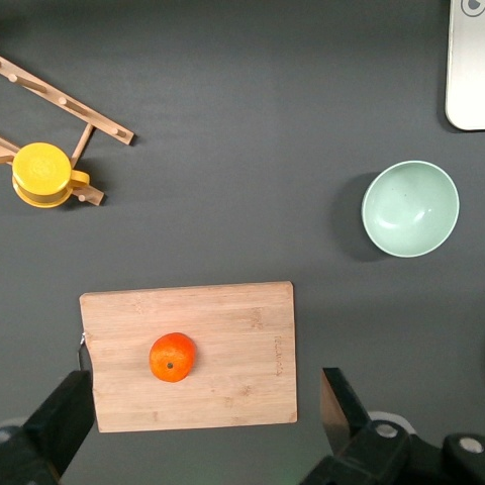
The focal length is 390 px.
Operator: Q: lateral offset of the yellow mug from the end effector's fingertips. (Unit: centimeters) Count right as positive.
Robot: -22.3
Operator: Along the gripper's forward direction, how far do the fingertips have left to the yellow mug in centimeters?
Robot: 32.7
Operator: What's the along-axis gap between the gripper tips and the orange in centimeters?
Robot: 39.3
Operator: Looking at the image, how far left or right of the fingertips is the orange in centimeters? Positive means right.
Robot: -7.8
